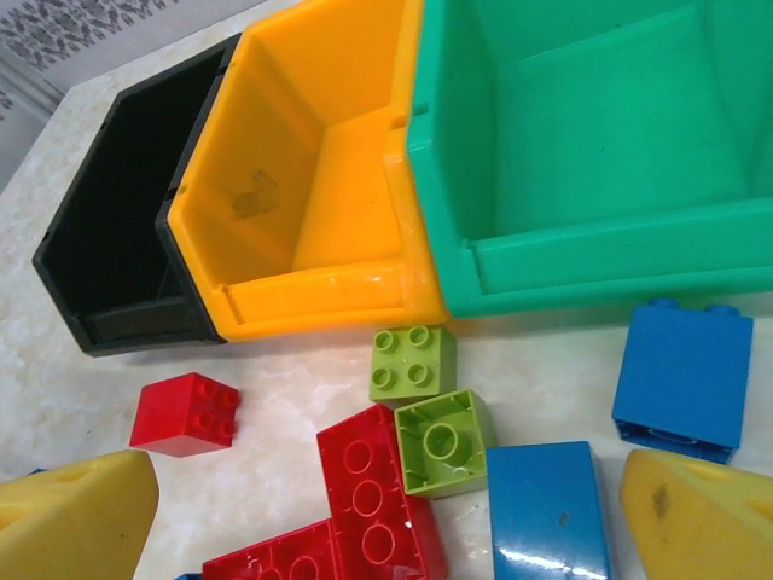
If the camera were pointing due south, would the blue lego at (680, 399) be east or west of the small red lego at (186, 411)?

west

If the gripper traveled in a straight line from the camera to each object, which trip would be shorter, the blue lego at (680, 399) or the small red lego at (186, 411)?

the blue lego

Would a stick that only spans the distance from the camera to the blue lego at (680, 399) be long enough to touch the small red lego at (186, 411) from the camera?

no

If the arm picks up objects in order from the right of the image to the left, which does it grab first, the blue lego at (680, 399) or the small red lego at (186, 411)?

the blue lego

